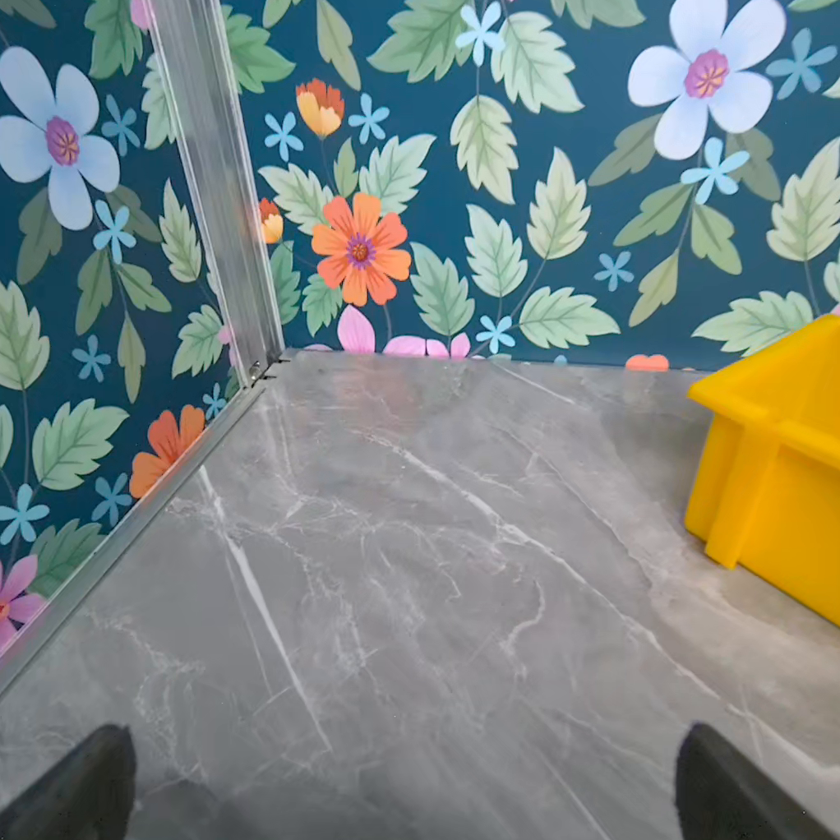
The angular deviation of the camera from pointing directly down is 60°.
